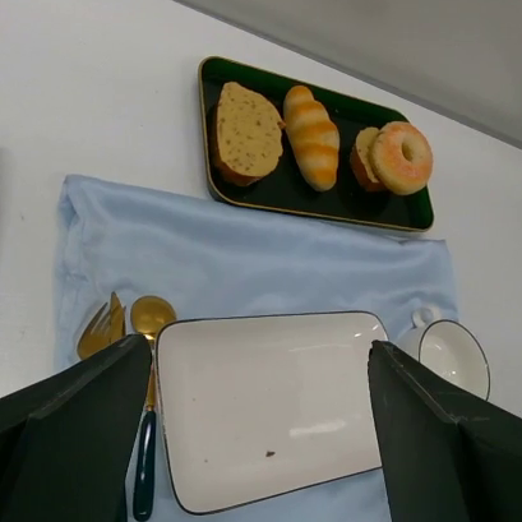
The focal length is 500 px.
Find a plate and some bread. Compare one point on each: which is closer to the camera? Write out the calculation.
Plate: at (266, 410), depth ~ 44.9 cm
Bread: at (314, 135), depth ~ 56.1 cm
Compare the depths: 44.9 < 56.1
Closer: plate
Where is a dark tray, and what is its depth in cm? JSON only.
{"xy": [282, 192], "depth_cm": 55.2}
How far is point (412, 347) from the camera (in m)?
0.527
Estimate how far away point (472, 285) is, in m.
0.676
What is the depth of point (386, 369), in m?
0.125
